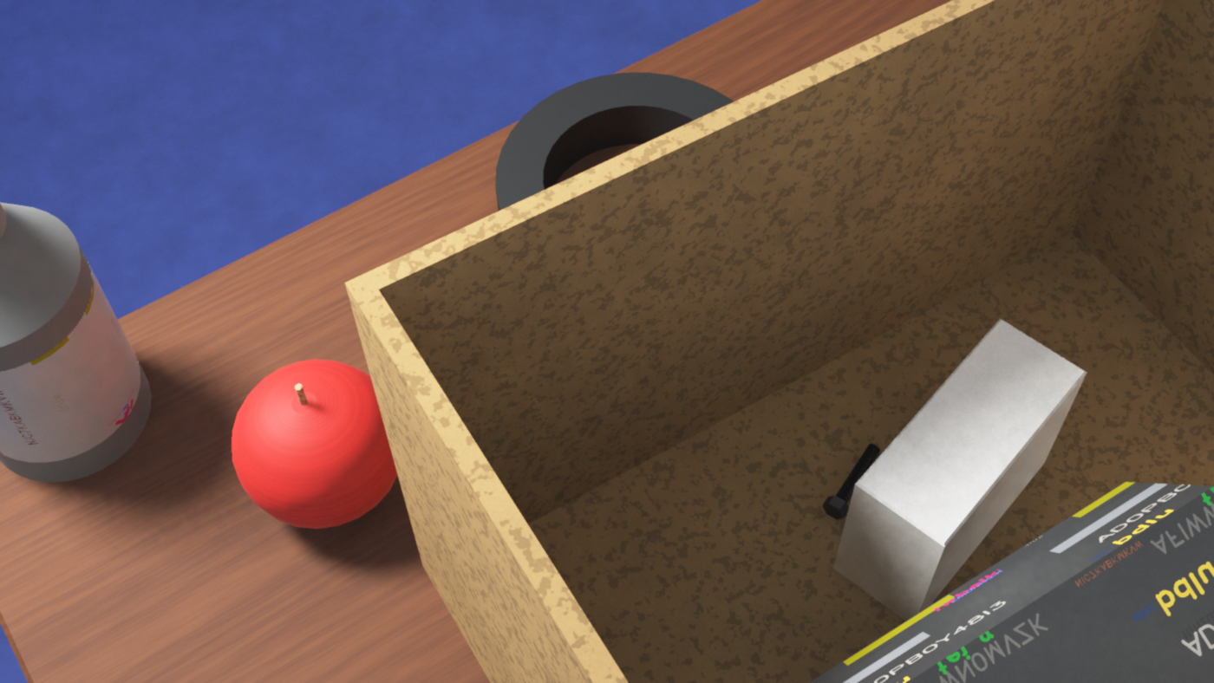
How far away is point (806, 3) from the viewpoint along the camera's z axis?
2.230 feet

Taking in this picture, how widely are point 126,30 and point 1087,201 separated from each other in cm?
165.4

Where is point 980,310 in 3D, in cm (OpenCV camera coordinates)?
(14.7, -1.2, 57.7)

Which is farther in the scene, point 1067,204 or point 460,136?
point 460,136

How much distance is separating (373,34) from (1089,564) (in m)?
1.69

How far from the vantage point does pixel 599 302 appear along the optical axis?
44.3 cm

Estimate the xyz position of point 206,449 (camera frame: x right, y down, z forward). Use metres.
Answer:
(-0.150, 0.041, 0.551)

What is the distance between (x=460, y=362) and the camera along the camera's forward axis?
16.78 inches

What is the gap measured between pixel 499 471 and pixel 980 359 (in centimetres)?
16.5

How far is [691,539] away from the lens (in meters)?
0.52

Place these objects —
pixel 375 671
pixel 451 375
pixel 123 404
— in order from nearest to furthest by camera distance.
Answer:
pixel 451 375, pixel 375 671, pixel 123 404

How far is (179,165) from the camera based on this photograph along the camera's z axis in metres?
1.83

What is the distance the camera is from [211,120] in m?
1.87

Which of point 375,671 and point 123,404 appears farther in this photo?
point 123,404

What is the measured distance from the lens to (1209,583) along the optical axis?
38.2 centimetres

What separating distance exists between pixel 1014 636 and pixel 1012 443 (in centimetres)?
10.4

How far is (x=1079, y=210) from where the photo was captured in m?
0.58
